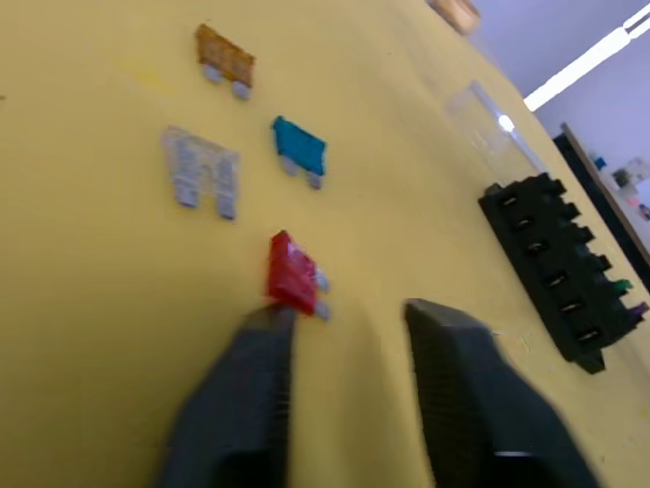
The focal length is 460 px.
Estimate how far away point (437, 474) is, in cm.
7.9
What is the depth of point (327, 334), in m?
0.109
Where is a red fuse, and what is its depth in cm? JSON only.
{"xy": [292, 274], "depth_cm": 10.6}
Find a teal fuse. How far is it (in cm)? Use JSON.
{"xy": [299, 147], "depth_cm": 14.3}
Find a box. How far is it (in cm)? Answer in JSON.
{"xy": [559, 269], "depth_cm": 23.4}
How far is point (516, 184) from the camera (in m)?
0.251
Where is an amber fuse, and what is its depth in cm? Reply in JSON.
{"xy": [225, 55], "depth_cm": 15.0}
